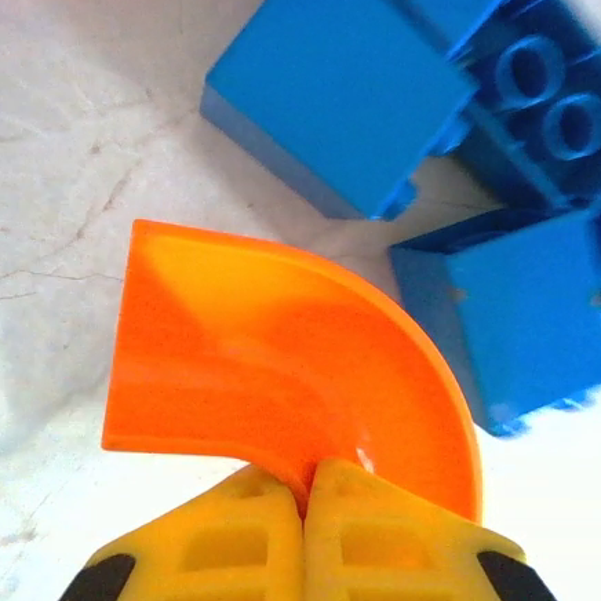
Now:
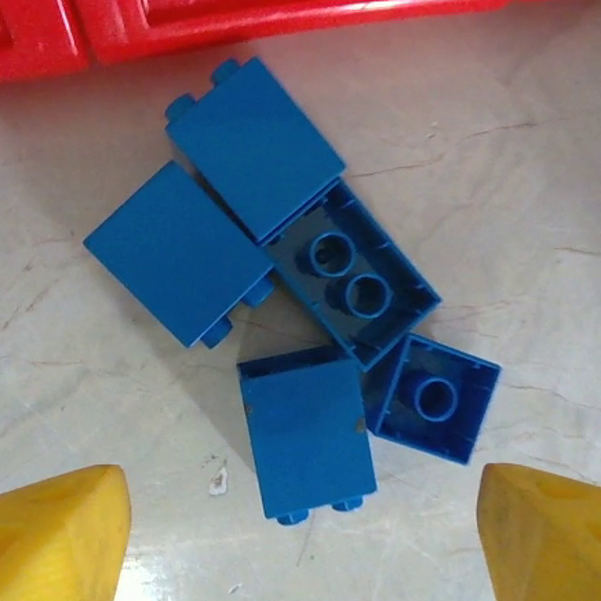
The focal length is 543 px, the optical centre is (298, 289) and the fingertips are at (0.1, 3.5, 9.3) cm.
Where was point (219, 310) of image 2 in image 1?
[409, 160]
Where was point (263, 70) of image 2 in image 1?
out of view
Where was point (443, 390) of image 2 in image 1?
out of view
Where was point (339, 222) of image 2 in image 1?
[526, 30]
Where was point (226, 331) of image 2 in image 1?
[412, 193]
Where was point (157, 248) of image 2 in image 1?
[316, 75]
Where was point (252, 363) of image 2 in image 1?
[414, 241]
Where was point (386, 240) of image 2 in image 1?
[594, 46]
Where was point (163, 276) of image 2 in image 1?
[328, 116]
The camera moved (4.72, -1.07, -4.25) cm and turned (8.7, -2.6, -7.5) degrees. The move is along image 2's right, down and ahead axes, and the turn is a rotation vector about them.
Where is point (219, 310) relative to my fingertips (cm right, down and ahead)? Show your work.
In image 1: (409, 160)
Lens distortion: small
Without the rotation = (409, 160) rotated by (-8.7, 2.6, 7.5) degrees = (443, 260)
Disparity in x = 443 - 219 = 224 px
Pixels from centre = 443 - 298 = 145 px
Depth = (focal length * move right - pixels from centre * move ahead) / disparity = (543 * 4.72 - 145 * (-4.25)) / 224 = (2562.96 - (-616.25)) / 224 = 3179.21 / 224 = 14.2 cm
Right of the camera = (x - centre x) * depth / focal length = (219 - 298) * 14.2 / 543 = -2.1 cm
Down from the camera = (y - centre y) * depth / focal length = (310 - 289) * 14.2 / 543 = 0.5 cm
Offset = (right, down, depth) - fingertips = (-2.1, 0.5, 14.2) - (0.1, 3.5, 9.3) = (-2.2, -3.0, 4.9) cm
Would the fingertips close on that exact spot? no
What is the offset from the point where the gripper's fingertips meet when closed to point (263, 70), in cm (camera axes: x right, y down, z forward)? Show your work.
In image 1: out of view, so can't triangulate
Estimated depth ≈ 14.3 cm
Right of the camera = (x - centre x) * depth / focal length = (263 - 298) * 14.3 / 543 = -0.9 cm
Down from the camera = (y - centre y) * depth / focal length = (70 - 289) * 14.3 / 543 = -5.8 cm
Offset = (right, down, depth) - fingertips = (-0.9, -5.8, 14.3) - (0.1, 3.5, 9.3) = (-1.0, -9.3, 5.0) cm
Would the fingertips close on that exact spot? no
